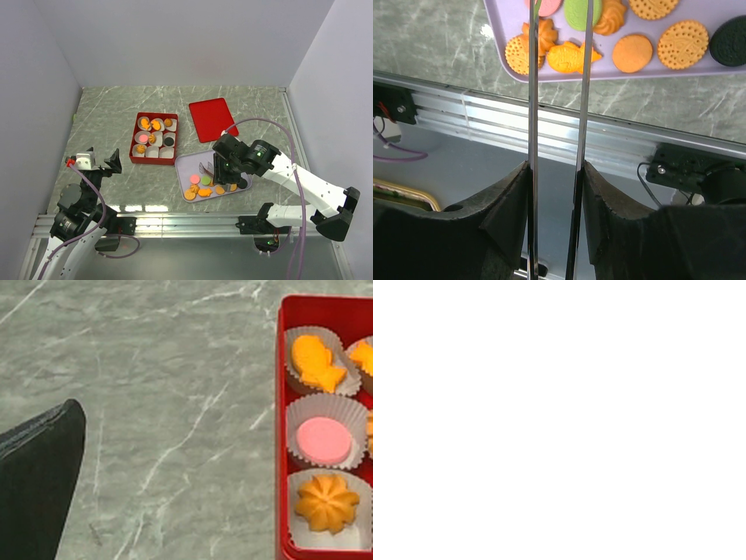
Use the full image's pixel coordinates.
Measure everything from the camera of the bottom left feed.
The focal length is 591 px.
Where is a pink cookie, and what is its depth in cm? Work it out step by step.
Pixel: (322, 434)
Edge pixels: (305, 421), (343, 459)
Apparent size = √((343 − 305)² + (459 − 421)²) = 54 px
Physical size ≈ 4.5 cm
Distance = focal length × physical size ÷ apparent size = 591 × 4.5 ÷ 54 = 49.2 cm
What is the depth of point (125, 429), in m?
0.481
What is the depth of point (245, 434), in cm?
48.4
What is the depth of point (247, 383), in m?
0.527
